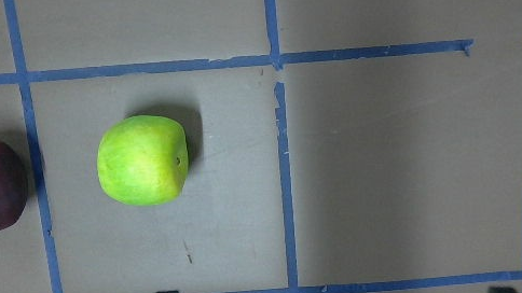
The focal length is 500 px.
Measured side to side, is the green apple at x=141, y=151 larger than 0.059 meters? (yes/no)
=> Yes
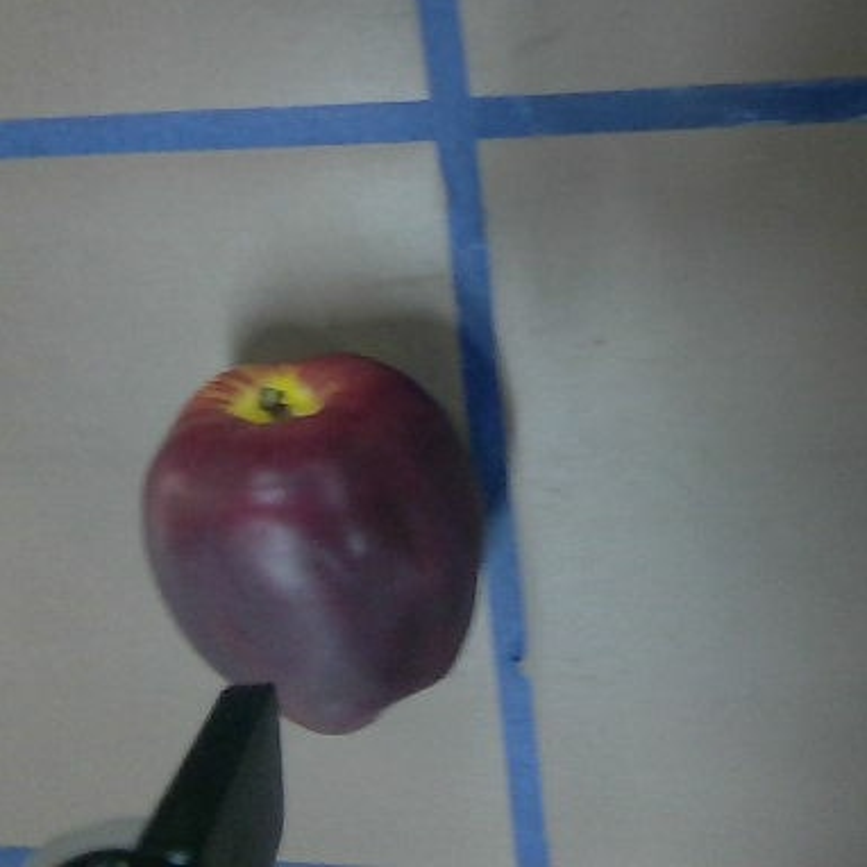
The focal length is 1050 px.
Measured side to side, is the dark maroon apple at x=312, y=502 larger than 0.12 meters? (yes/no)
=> No
